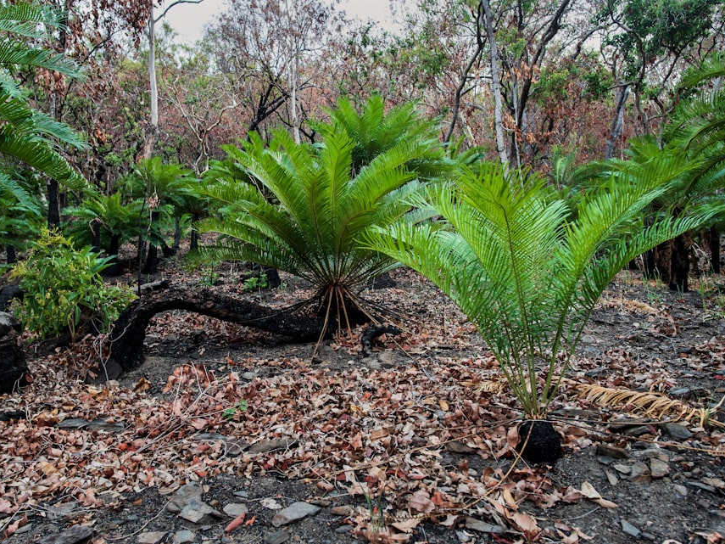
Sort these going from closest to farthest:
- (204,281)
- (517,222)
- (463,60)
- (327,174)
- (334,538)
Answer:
(334,538), (517,222), (327,174), (204,281), (463,60)

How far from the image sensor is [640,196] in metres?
2.55

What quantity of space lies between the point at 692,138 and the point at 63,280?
6892 mm

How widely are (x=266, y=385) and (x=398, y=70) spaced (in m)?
11.7

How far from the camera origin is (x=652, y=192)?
2.58m

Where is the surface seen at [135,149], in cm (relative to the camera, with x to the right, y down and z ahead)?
(-662, -356, 1415)

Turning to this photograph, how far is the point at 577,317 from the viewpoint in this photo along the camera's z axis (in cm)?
279

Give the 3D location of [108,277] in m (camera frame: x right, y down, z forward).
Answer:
(-5.38, 0.11, 10.28)

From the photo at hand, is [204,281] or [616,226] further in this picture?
[204,281]

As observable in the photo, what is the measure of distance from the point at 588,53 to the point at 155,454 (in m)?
16.2

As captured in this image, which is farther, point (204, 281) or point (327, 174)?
point (204, 281)

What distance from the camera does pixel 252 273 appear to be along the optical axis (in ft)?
27.6

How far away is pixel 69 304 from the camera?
14.4 ft

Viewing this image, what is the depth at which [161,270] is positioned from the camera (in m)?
10.7

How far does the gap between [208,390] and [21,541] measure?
5.54 feet

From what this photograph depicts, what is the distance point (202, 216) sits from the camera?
11630 mm

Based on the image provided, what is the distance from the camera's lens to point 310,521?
2267 millimetres

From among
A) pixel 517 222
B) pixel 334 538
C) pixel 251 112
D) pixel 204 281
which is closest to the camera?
pixel 334 538

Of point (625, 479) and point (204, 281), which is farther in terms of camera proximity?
point (204, 281)

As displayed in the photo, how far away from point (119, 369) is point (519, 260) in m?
3.54

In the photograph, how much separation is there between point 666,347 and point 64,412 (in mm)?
4984

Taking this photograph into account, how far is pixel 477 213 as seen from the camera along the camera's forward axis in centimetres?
280

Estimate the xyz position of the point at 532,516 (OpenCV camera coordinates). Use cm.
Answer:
(75, 108, 221)
